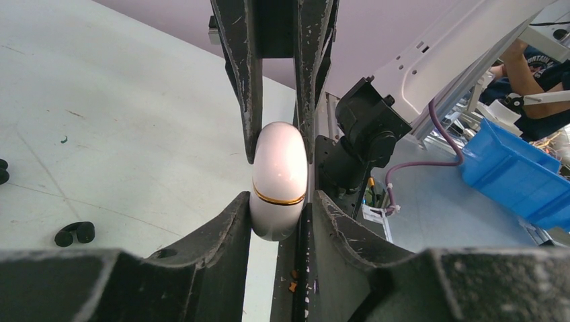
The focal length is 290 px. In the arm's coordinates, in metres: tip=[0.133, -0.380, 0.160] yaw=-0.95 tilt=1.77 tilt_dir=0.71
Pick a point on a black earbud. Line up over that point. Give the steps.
Black earbud: at (84, 227)
Spot straight below the gripper: (282, 195)
Error right in the image ≈ -0.119 m
Error up in the image ≈ 0.045 m (as if seen from straight overhead; perspective puts the point's pixel below the landing spot)
Image right, in the arm's axes = (cos(yaw), sin(yaw)) = (cos(-0.95), sin(-0.95)) = (0.582, -0.813)
Image up, in the arm's axes = (-sin(yaw), cos(yaw)) = (0.813, 0.582)
Move = error right × image right + error up × image up = -0.119 × (0.582, -0.813) + 0.045 × (0.813, 0.582) = (-0.033, 0.123) m
New position = tip + move = (0.133, -0.380) + (-0.033, 0.123) = (0.100, -0.257) m
Distance to move = √((-0.033)² + 0.123²) = 0.127 m
Lined up already (within 0.02 m)? 0.127 ≥ 0.02, so no
